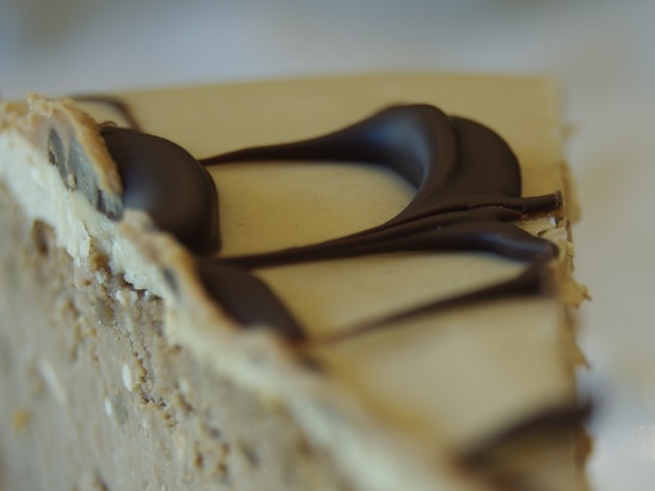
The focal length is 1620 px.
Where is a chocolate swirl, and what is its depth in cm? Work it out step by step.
Pixel: (428, 221)
Edge pixels: (51, 161), (557, 251)
Size in the image = sqrt((557 - 51)^2 + (251 - 161)^2) = 514 px
True size: about 5.1 cm
Distance from the camera = focal length * true size / size in the image = 1620 * 5.1 / 514 = 16.1 cm
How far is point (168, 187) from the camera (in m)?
0.155
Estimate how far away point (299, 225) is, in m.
0.164
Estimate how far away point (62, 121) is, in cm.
16.2
